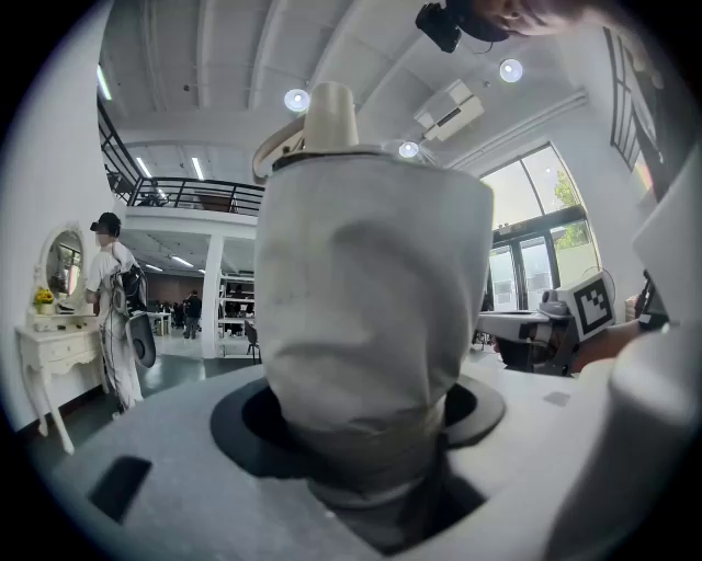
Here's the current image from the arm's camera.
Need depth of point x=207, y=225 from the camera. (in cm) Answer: approx. 249.1cm
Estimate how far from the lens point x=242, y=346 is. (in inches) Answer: approx. 122.0in
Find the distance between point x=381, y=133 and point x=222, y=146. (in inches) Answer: approx. 165.5in
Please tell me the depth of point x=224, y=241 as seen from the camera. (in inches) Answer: approx. 109.7in
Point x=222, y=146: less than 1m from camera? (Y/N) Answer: N
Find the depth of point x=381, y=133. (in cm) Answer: approx. 359.0cm
